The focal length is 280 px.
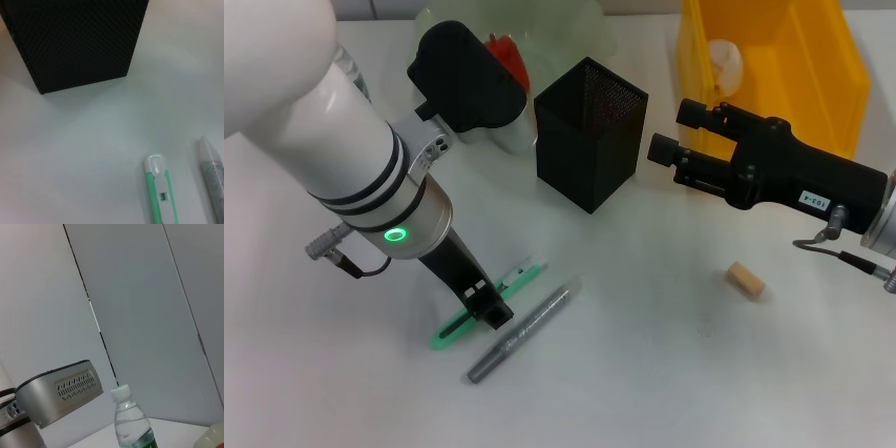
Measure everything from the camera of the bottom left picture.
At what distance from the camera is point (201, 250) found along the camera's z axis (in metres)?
0.514

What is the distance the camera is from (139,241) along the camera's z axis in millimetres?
647

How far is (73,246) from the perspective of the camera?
2.980 feet

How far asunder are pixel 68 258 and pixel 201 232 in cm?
51.0

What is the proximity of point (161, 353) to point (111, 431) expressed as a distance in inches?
11.79

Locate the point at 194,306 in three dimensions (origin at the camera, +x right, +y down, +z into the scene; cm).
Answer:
(16.8, -6.0, 56.5)

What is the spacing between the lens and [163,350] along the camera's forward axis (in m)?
0.689

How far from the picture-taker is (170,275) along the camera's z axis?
0.596 metres

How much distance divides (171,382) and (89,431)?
0.327m

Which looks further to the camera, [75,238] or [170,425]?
[75,238]

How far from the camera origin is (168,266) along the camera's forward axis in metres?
0.594

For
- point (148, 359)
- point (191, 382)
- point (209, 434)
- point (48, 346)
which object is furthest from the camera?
point (48, 346)

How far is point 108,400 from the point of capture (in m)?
0.914

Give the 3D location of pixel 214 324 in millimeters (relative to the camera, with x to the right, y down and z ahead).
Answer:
(198, -23, 537)

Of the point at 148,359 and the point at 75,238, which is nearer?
the point at 148,359

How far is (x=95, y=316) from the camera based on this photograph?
36.36 inches

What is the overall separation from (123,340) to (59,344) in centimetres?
19.9

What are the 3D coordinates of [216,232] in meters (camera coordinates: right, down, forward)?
(0.178, -0.177, 0.479)

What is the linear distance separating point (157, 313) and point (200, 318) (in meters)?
0.128

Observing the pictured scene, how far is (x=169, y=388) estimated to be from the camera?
0.717m

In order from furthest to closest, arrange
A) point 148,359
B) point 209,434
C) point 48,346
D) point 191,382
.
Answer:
point 48,346, point 148,359, point 191,382, point 209,434

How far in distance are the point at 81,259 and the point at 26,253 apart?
6.31 inches

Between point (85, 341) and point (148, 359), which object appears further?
point (85, 341)
